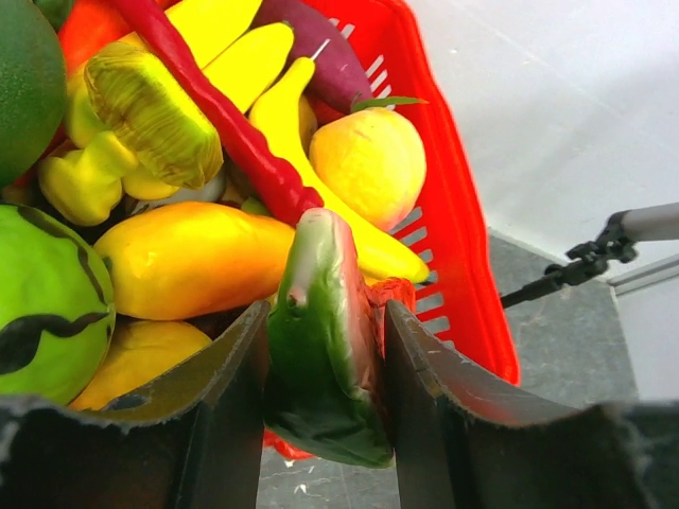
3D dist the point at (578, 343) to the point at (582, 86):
397 mm
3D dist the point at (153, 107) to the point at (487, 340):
216 mm
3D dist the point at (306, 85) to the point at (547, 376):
545 mm
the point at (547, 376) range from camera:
640 mm
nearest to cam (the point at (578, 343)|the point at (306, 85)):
The point at (306, 85)
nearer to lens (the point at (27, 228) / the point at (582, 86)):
The point at (27, 228)
